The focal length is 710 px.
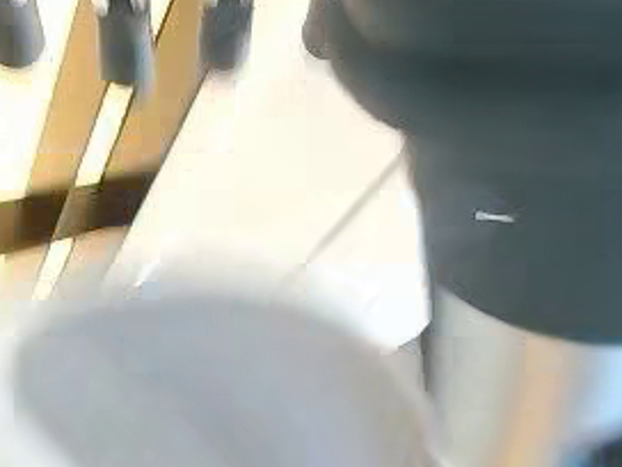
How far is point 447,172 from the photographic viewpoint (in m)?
0.085

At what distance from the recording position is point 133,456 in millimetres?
153

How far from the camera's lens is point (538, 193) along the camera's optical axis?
0.270ft

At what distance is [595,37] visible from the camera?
0.225ft

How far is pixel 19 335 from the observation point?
129mm

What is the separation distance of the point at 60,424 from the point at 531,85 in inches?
4.36

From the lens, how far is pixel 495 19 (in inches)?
2.74

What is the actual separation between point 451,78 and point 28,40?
0.107 m

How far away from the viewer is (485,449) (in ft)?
0.431

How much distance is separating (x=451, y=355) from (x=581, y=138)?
0.180 feet

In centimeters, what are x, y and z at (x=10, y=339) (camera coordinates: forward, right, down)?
(12.8, -5.6, 2.0)

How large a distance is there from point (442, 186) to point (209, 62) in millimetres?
107

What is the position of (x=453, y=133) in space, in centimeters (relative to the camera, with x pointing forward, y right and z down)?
(8.0, 1.5, -1.1)

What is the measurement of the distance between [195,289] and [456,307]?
0.199ft

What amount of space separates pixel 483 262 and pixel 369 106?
0.096 ft

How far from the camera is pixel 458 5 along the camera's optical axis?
2.75 inches

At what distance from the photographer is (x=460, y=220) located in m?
0.092

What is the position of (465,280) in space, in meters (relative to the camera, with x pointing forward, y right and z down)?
(0.107, 0.021, 0.006)
